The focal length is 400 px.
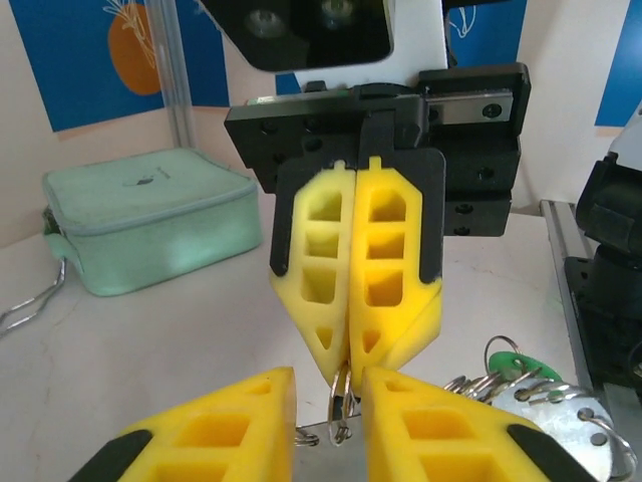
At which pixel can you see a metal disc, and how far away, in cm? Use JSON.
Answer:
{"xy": [565, 428], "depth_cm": 10.0}

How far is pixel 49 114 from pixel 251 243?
407 millimetres

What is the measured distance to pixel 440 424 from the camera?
0.237 feet

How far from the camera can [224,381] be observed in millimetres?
325

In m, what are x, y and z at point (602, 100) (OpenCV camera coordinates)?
(0.409, -0.203, 0.568)

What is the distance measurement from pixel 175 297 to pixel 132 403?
0.142 meters

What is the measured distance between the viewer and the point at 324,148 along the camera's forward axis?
12.7 cm

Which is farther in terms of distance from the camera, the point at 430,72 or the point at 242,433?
the point at 430,72

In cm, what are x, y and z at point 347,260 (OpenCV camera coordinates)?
(0.7, 0.6, 11.1)

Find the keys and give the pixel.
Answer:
[523,367]

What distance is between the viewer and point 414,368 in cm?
33.1

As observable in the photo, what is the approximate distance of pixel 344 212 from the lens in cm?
11.5

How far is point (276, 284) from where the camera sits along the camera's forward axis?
116mm

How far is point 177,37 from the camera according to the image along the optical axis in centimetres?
78.8

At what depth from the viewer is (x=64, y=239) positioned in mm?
430

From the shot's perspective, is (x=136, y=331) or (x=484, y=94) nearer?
(x=484, y=94)

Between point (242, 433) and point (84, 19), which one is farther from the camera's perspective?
point (84, 19)

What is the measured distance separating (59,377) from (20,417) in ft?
0.132

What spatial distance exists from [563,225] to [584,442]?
55.6 centimetres
